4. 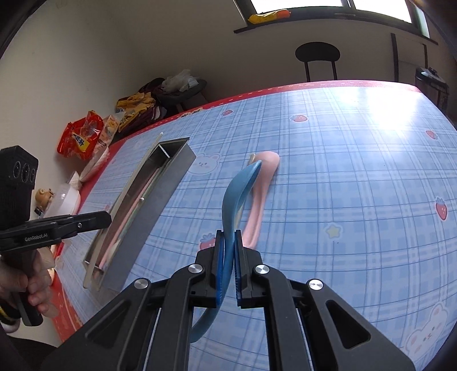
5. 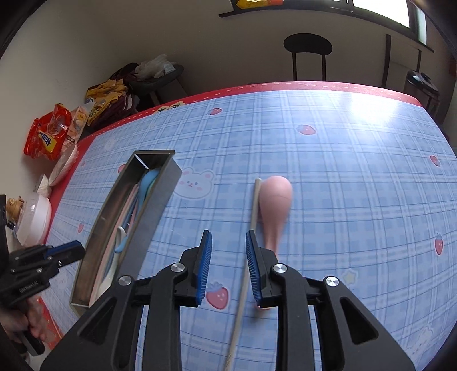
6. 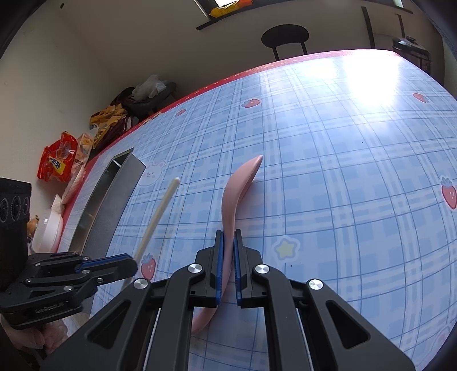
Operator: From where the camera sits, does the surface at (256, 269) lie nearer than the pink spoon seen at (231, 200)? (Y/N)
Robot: Y
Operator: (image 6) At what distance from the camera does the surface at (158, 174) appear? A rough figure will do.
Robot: ~24 cm
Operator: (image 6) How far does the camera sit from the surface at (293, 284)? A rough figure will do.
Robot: ~7 cm
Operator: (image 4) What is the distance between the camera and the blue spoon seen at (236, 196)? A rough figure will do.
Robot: ~12 cm
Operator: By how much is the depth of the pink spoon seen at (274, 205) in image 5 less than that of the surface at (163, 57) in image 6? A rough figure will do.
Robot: 66 cm
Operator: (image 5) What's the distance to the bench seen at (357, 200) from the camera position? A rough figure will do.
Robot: ~16 cm
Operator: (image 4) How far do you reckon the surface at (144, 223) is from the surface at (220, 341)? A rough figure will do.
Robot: ~19 cm
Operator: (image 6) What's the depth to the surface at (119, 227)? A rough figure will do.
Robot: ~22 cm
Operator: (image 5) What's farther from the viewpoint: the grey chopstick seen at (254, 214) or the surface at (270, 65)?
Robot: the surface at (270, 65)
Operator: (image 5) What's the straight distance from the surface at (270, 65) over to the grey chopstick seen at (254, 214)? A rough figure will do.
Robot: ~103 cm
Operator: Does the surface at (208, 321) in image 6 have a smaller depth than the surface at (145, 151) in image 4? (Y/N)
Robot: Y
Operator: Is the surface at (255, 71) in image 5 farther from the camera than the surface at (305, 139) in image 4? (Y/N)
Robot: Y
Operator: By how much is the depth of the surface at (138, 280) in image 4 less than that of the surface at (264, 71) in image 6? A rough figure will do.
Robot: 23 cm
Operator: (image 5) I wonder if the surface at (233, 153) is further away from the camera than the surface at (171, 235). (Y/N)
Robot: Y
